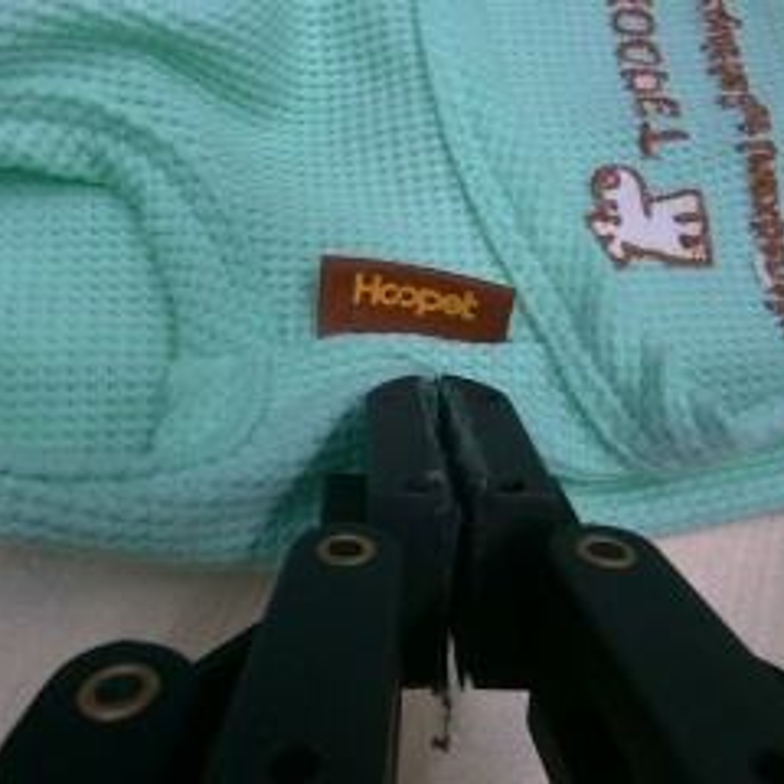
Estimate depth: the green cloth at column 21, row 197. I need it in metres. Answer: The camera is 0.098 metres from the green cloth at column 21, row 197.
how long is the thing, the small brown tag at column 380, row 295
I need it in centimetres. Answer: 2.7 centimetres.
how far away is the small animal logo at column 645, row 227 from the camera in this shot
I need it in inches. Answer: Around 4.4 inches.
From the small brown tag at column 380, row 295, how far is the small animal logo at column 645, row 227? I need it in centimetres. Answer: It's about 4.6 centimetres.
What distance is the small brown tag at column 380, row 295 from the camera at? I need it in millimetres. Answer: Depth: 99 millimetres.
